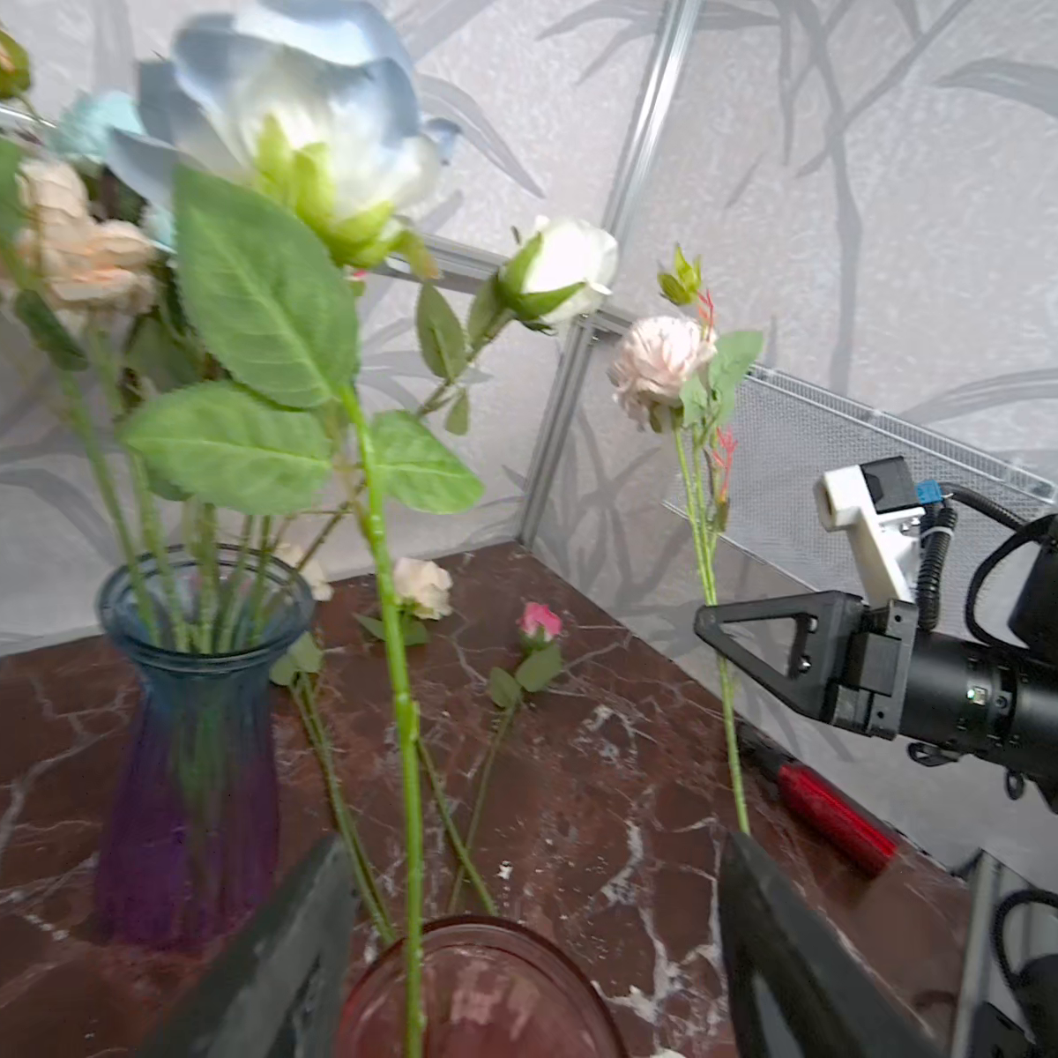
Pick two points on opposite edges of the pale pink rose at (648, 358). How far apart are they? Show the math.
Physical size ≈ 4.9 cm
Edge pixels: (621, 339), (683, 383)
Size in the image = √((683 - 621)² + (383 - 339)²) = 76 px
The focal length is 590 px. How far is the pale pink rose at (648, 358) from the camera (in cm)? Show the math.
Depth = focal length × physical size / size in the image = 590 × 4.9 / 76 = 38.0 cm
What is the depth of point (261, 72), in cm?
14.6
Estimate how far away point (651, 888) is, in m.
0.508
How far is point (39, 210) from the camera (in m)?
0.253
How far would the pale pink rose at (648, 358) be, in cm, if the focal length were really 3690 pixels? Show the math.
Depth = focal length × physical size / size in the image = 3690 × 4.9 / 76 = 237.9 cm
